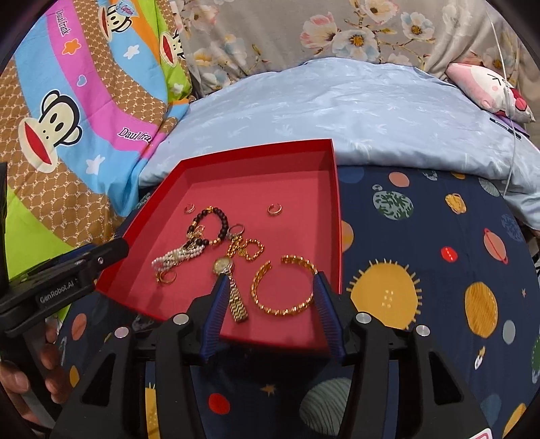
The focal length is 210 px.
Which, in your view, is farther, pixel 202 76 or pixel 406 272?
pixel 202 76

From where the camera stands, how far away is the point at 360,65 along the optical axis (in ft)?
2.101

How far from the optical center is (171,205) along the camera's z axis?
0.294m

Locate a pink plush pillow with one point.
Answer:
[486, 88]

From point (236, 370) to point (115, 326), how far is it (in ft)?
0.541

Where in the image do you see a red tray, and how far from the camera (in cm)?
(257, 149), 27.4 cm

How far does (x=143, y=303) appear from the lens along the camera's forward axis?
0.640 feet

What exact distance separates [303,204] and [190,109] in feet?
2.243

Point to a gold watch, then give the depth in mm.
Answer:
(223, 267), 196 mm

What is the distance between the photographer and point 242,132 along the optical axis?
365 mm

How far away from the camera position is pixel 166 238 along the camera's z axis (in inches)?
10.20

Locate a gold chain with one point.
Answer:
(251, 250)

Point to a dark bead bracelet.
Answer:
(221,216)

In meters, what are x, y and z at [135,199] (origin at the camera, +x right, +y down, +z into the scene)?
(-0.283, -0.058, 0.367)

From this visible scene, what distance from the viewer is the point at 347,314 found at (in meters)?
0.081

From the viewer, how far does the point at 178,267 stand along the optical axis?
0.220 m

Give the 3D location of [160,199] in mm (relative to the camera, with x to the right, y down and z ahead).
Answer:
(-159, -41, 271)

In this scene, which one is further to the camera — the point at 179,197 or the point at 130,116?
the point at 130,116

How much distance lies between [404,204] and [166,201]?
0.320m

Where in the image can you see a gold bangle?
[286,311]

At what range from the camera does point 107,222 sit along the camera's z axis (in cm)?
30.7

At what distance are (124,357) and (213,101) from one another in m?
0.834

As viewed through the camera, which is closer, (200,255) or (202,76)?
(200,255)
